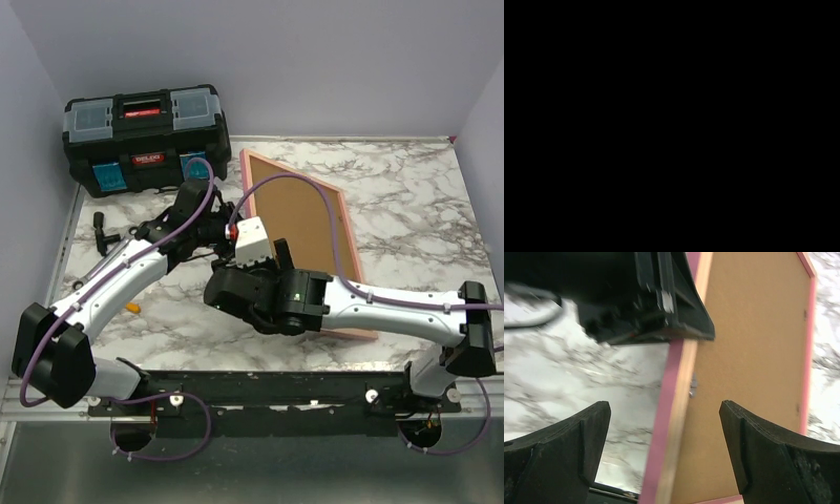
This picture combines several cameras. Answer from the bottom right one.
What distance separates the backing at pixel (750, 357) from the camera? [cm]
26.0 centimetres.

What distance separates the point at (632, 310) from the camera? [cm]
11.2 centimetres.

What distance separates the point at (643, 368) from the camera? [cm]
37.0 centimetres.

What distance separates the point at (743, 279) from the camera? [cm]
24.9 centimetres.

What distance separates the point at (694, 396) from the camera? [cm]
18.9 centimetres.

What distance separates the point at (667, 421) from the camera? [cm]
15.7 centimetres.

